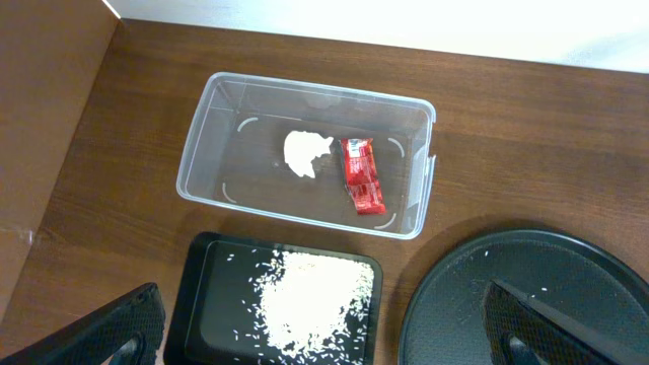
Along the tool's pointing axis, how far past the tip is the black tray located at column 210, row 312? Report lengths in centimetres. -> 26.9 cm
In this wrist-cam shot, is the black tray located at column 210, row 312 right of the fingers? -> No
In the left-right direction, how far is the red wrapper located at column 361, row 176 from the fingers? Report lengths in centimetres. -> 5.3 cm to the right
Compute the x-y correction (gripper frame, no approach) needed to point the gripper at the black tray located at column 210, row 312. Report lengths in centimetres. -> 16.6 cm to the left, 30.2 cm down
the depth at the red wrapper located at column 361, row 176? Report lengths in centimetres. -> 50.0 cm
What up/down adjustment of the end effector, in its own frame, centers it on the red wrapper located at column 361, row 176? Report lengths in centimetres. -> 14.0 cm down
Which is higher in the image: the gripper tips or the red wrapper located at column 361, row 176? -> The red wrapper located at column 361, row 176
